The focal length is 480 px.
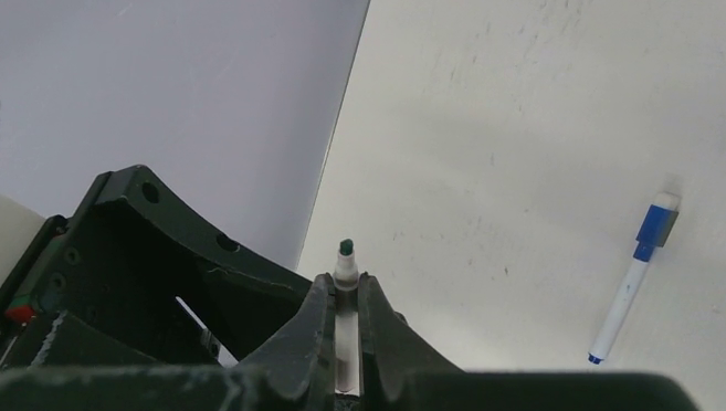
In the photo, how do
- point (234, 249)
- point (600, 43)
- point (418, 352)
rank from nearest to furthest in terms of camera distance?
point (418, 352) < point (234, 249) < point (600, 43)

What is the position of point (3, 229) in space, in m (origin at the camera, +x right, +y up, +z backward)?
(-0.100, -0.007, -0.129)

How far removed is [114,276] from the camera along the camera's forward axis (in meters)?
0.147

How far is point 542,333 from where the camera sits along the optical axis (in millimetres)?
332

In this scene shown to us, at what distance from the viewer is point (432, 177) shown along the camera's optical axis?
0.438 meters

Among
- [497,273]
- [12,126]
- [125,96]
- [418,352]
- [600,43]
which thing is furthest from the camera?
[125,96]

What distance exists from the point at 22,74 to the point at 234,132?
0.741 feet

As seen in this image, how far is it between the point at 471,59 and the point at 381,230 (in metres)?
0.182

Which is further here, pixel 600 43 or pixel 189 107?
pixel 189 107

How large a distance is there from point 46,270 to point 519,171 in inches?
12.52

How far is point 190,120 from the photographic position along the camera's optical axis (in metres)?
0.571

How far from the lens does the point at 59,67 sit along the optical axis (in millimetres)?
481

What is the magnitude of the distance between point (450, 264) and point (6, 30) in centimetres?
46.7

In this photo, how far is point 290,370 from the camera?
0.243 feet

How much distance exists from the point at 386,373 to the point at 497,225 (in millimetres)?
320

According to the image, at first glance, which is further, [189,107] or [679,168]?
[189,107]

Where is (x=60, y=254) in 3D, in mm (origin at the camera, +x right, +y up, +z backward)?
(-85, -14, -132)

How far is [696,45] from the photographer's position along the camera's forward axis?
0.284 metres

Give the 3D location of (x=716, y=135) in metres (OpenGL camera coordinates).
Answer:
(0.197, 0.039, -0.269)

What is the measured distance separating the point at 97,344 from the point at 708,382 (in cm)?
29.3

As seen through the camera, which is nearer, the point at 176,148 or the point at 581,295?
the point at 581,295

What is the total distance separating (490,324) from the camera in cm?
36.7

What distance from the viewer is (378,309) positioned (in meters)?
0.109
